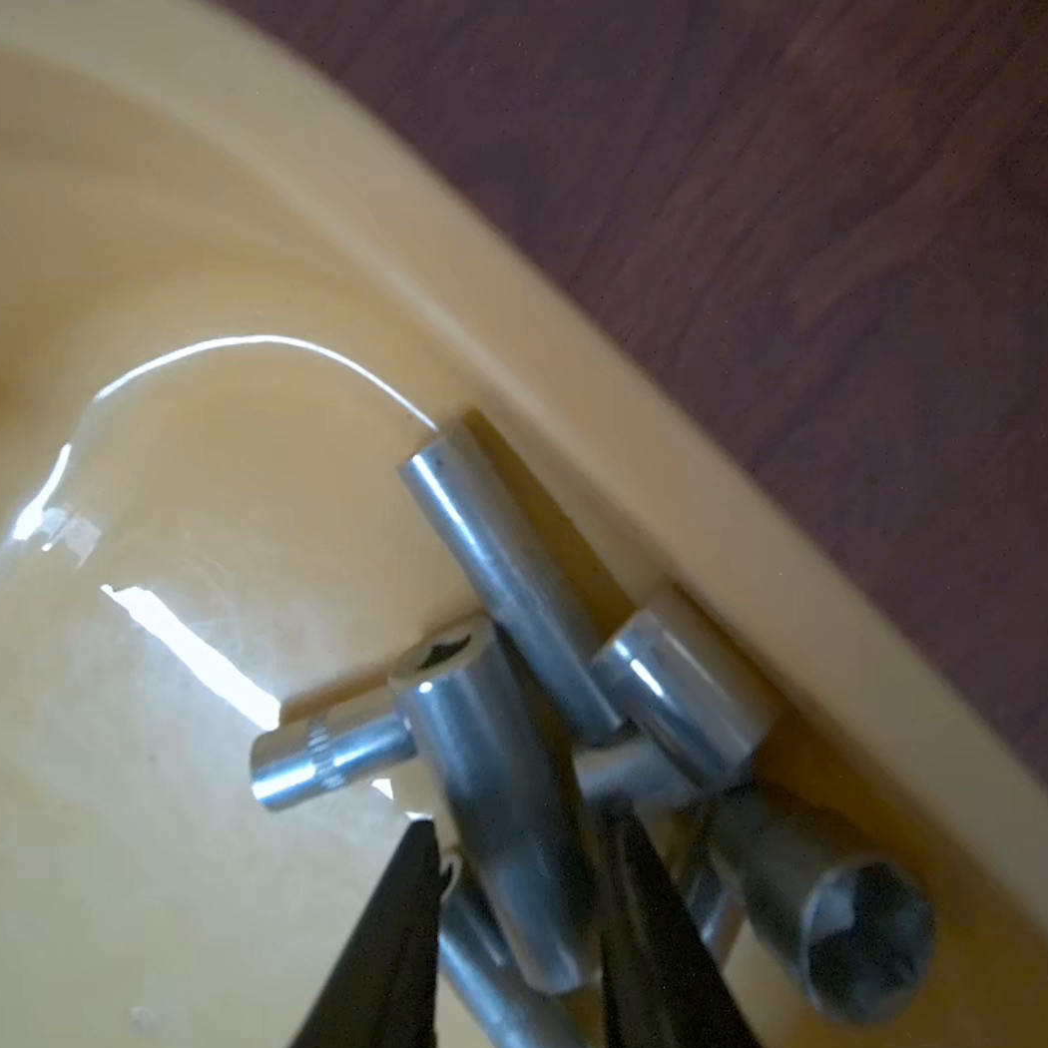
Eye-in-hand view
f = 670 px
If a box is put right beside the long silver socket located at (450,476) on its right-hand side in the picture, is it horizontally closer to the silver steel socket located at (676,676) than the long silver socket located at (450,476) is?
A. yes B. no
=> A
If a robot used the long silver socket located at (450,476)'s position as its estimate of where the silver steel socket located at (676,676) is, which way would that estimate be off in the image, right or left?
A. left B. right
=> A
